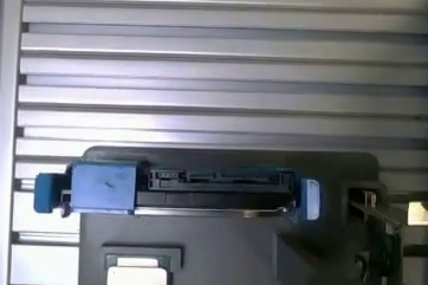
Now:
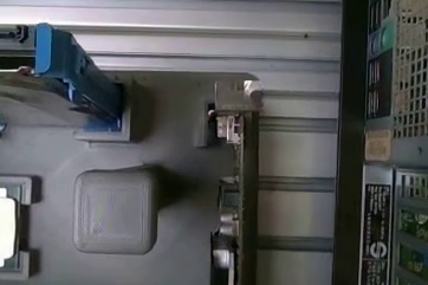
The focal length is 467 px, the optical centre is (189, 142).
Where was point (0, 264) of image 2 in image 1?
out of view
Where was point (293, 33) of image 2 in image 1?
[405, 115]
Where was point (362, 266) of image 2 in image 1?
out of view
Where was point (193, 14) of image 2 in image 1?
[315, 98]
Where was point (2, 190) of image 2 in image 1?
[154, 261]
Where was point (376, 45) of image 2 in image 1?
out of view
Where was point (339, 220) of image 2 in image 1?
out of view
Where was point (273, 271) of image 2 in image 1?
out of view
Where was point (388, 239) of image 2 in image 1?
out of view
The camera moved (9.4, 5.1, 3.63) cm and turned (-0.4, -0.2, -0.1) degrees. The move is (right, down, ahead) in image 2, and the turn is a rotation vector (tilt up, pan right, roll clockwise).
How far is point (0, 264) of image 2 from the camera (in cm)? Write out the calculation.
Match in image 1: out of view, so can't triangulate
Depth: about 29.1 cm
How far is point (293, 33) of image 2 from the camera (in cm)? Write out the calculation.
Match in image 1: (405, 115)
Lens distortion: small
Without the rotation = (405, 115) rotated by (0.4, 0.2, 0.1) degrees = (407, 112)
Disparity in x = 407 - 293 = 114 px
Pixels from centre = 407 - 189 = 218 px
Depth = (focal length * move right - pixels from centre * move ahead) / disparity = (467 * 9.4 - 218 * 3.63) / 114 = (4389.8 - 791.34) / 114 = 3598.46 / 114 = 31.6 cm
